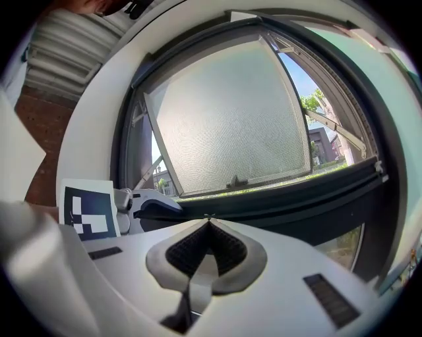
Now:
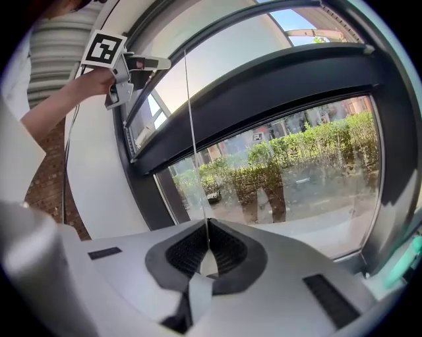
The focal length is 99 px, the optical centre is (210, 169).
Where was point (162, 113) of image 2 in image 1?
[162, 162]
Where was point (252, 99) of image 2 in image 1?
hidden
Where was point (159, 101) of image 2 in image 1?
[162, 147]
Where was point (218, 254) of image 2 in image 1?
on the gripper
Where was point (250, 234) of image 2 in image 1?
on the gripper
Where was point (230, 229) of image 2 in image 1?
on the gripper
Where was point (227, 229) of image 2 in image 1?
on the gripper
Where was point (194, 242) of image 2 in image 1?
on the gripper
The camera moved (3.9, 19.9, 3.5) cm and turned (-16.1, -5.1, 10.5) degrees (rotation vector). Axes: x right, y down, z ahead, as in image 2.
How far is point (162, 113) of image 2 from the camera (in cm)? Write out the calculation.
In image 1: (162, 162)
Lens distortion: too large to triangulate
Estimated depth ≈ 56.6 cm
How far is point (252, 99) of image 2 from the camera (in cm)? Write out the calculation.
In image 1: hidden, so can't triangulate
Estimated depth ≈ 13.9 cm
